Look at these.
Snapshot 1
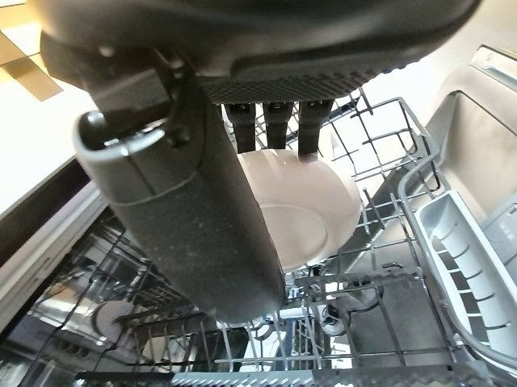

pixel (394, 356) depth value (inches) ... 8
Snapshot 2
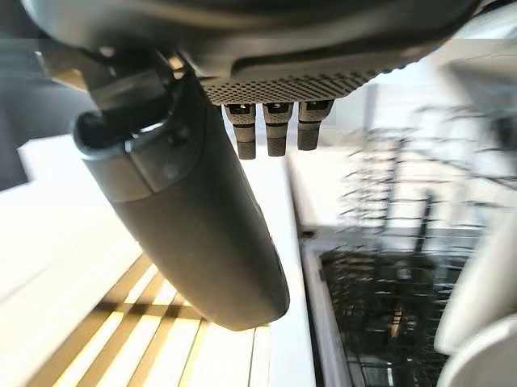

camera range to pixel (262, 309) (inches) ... 4
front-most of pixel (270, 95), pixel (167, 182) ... pixel (167, 182)
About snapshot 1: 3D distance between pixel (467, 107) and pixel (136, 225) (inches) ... 15
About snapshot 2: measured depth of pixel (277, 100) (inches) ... 4
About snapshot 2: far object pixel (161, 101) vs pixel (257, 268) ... pixel (257, 268)
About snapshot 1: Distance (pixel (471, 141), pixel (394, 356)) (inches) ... 9
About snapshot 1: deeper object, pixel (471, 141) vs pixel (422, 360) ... pixel (471, 141)
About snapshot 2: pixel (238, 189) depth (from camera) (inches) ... 3
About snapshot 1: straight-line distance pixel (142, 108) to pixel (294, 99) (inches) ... 2
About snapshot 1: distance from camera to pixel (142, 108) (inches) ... 2
